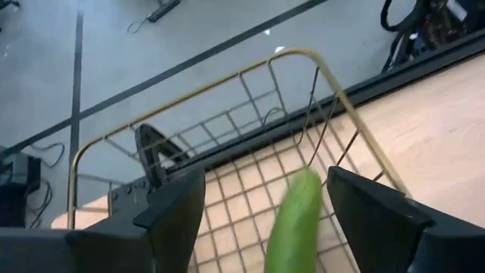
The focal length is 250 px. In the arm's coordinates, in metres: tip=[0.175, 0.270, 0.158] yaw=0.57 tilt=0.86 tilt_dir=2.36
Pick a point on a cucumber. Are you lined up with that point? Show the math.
Cucumber: pixel (293, 237)
Going straight down, the gripper lands at: (288, 218)
Error right in the picture: about 0.003 m
Error up in the picture: about -0.014 m
Picture right, in the arm's axes = (cos(yaw), sin(yaw)) = (cos(0.57), sin(0.57)) = (0.842, 0.540)
Picture up, in the arm's axes = (-sin(yaw), cos(yaw)) = (-0.540, 0.842)
Move = error right * picture right + error up * picture up = 0.003 * (0.842, 0.540) + (-0.014) * (-0.540, 0.842) = (0.010, -0.010) m
Target = tip + move = (0.175, 0.270) + (0.010, -0.010) = (0.185, 0.260) m
Distance to move = sqrt(0.010^2 + (-0.010)^2) = 0.014 m
Lined up (within 0.02 m)? 0.014 < 0.02, so yes
